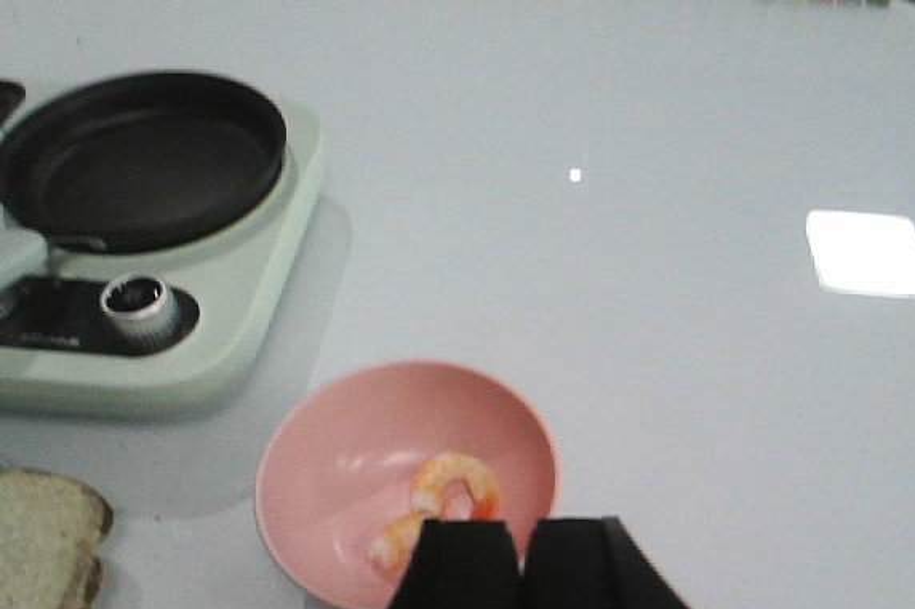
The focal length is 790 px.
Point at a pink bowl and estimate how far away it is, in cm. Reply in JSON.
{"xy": [343, 456], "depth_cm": 39.3}
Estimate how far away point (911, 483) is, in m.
0.425
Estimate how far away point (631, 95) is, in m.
0.664
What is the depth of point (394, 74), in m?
0.672
